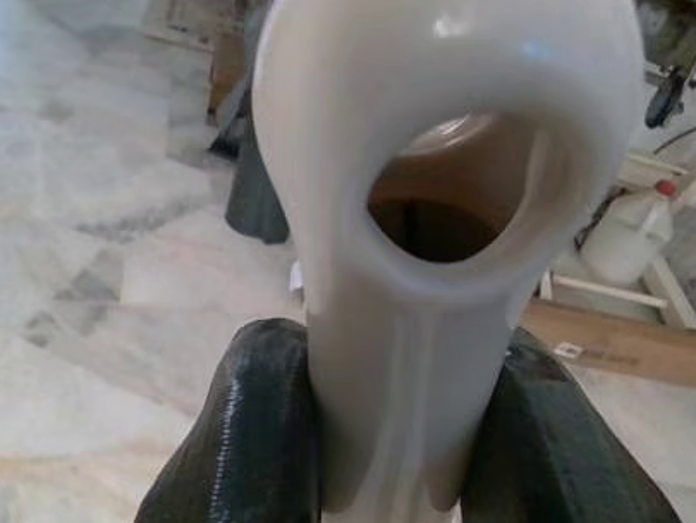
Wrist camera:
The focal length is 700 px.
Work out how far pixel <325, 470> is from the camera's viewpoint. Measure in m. I'd estimate 0.08 metres.
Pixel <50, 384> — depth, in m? Roughly 0.99 metres from the viewpoint.
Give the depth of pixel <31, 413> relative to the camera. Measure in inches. Roughly 37 inches.
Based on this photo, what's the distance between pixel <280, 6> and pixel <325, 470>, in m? That's roughly 0.05 metres.
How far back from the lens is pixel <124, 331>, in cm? It's 110 centimetres away.
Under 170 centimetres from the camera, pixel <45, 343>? yes
